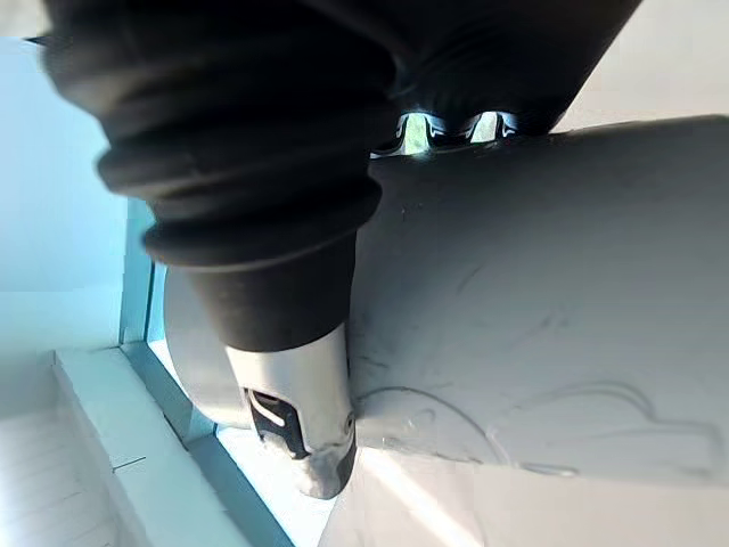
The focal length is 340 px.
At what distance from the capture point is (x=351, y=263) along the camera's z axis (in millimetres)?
69

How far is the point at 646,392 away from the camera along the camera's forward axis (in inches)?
2.55

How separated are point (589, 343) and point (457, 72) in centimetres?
5.7

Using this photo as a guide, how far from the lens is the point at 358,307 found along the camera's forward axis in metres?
0.08

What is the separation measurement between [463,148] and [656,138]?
0.121ft

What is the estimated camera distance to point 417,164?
82mm

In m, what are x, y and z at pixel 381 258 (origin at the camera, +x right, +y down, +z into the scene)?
(0.006, -0.007, 0.077)

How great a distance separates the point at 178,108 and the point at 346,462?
78mm

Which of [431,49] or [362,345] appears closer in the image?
[431,49]

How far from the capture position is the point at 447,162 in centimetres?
7.9

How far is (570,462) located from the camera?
0.241 ft

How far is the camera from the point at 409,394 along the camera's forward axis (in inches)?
3.16

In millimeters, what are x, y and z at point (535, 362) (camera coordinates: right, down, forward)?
(36, 15, 70)

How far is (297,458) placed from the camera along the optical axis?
7.4cm

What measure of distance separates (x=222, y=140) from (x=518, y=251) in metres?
0.06

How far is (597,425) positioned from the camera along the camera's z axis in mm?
69

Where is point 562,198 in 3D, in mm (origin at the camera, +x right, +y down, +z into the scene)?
(40, -17, 66)

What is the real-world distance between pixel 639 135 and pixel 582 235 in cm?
2.3

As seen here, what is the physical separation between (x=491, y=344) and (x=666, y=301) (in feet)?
0.10
